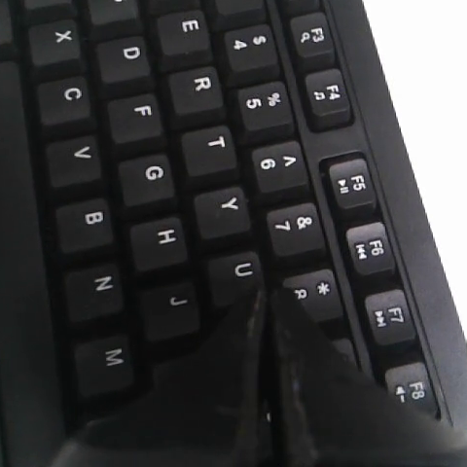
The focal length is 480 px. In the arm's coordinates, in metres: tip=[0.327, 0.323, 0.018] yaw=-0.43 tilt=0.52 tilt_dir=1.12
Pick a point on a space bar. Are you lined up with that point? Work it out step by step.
Space bar: pixel (20, 316)
Spot straight below the gripper: (265, 344)
Offset right in the picture ≈ -0.065 m
Offset up in the picture ≈ 0.007 m
Picture right, in the arm's axes = (cos(yaw), sin(yaw)) = (cos(-0.43), sin(-0.43)) = (0.909, -0.417)
Picture up, in the arm's axes = (-sin(yaw), cos(yaw)) = (0.417, 0.909)
Move = offset right × picture right + offset up × picture up = -0.065 × (0.909, -0.417) + 0.007 × (0.417, 0.909) = (-0.056, 0.033) m
New position = tip + move = (0.327, 0.323) + (-0.056, 0.033) = (0.271, 0.356) m
Length of the move = √((-0.056)² + 0.033²) = 0.065 m
Lined up (within 0.02 m)? 0.065 ≥ 0.02, so no
